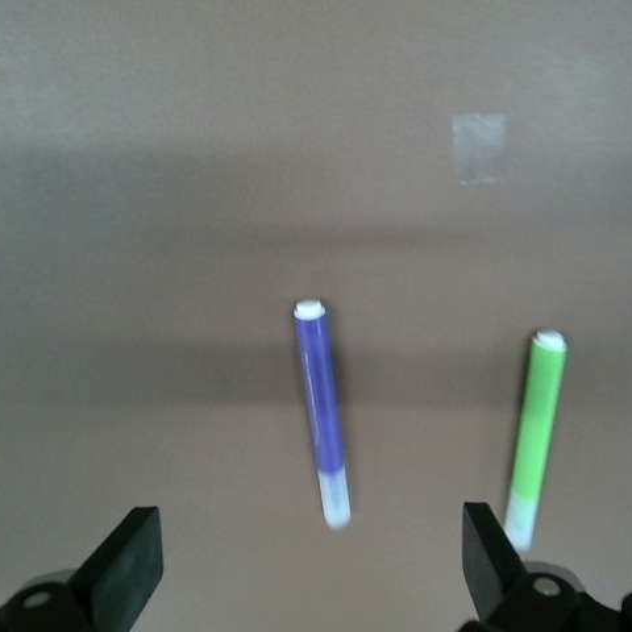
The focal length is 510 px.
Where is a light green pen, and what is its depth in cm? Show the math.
Pixel: (548, 349)
Endpoints: (517, 437), (548, 443)
Span in the image = sqrt((548 - 517)^2 + (443 - 437)^2) = 32 px
Physical span ≈ 1.7 cm
Distance from the camera = focal length * physical span / span in the image = 510 * 1.7 / 32 = 27.1 cm
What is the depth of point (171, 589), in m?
0.318
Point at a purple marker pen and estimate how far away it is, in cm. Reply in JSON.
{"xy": [311, 321], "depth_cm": 24.9}
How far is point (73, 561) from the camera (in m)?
0.310
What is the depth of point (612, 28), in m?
0.215
